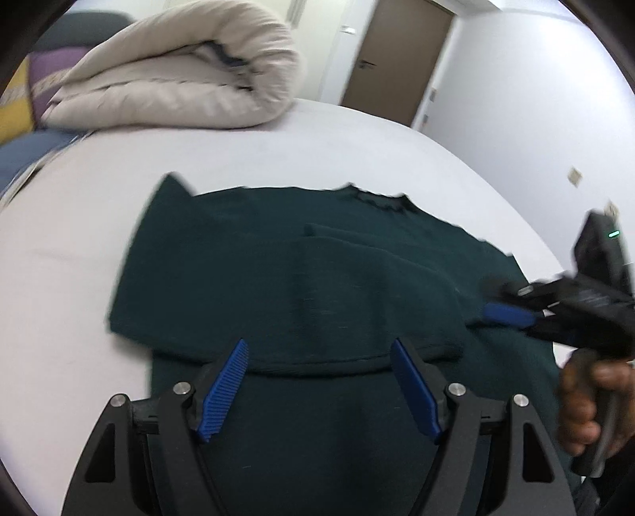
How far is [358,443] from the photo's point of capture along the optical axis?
11.2cm

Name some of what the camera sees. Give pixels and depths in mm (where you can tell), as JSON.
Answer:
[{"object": "white bed", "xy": [99, 222]}, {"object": "brown door", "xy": [393, 59]}, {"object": "rolled beige duvet", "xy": [178, 67]}, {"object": "dark green sweater", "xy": [278, 278], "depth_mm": 179}]

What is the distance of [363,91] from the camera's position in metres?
1.996

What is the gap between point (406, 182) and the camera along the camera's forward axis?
1.467 ft

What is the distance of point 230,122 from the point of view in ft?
1.437

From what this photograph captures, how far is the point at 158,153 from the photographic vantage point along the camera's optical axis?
0.326 m

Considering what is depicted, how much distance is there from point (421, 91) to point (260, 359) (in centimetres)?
300.3

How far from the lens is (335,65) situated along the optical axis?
1697 mm

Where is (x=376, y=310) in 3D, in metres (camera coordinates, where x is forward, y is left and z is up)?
(0.174, -0.044, -0.029)

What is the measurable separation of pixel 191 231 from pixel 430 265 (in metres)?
0.239

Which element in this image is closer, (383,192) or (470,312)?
(470,312)

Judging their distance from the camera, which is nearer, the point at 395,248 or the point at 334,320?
the point at 334,320

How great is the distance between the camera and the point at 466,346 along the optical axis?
0.568 ft

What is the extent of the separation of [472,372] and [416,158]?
65.0 centimetres

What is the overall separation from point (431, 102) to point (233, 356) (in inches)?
119.25

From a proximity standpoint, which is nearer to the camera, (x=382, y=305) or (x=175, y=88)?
(x=382, y=305)

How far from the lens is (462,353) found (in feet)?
0.551

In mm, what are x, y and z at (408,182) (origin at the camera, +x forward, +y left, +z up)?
(455, -190, 184)
